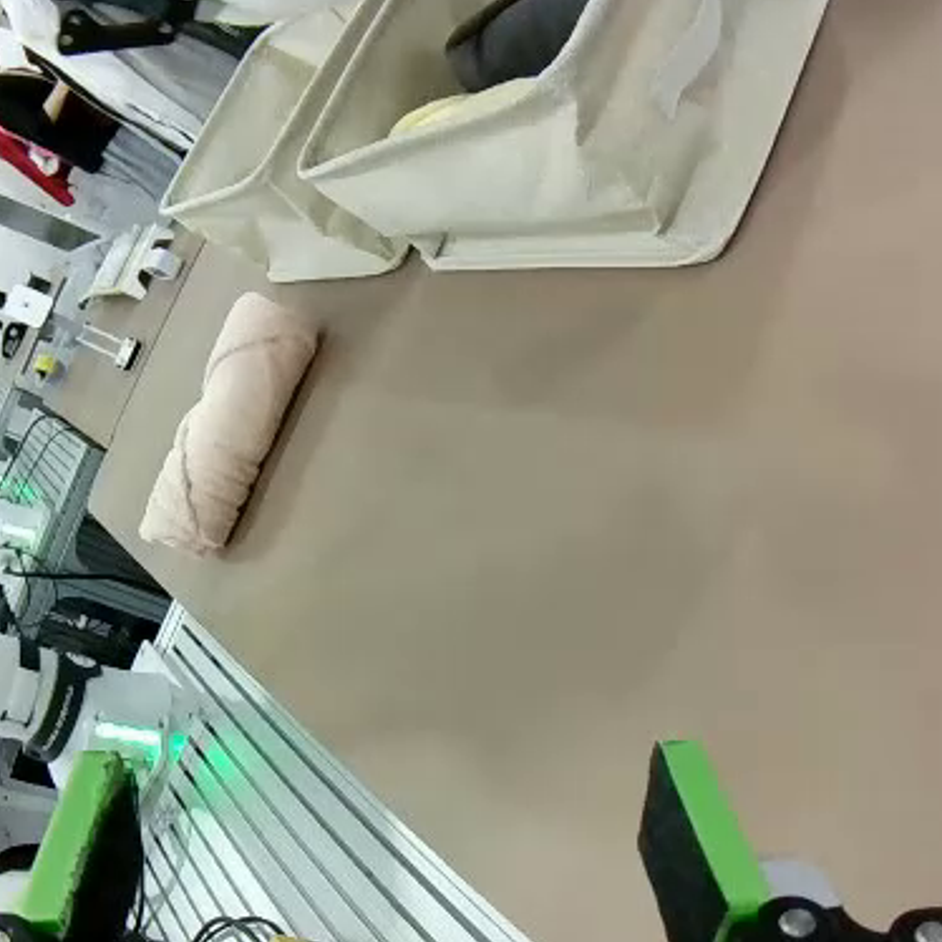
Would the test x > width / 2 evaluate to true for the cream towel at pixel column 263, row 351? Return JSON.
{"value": "no"}
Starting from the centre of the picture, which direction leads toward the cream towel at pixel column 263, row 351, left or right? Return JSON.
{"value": "left"}
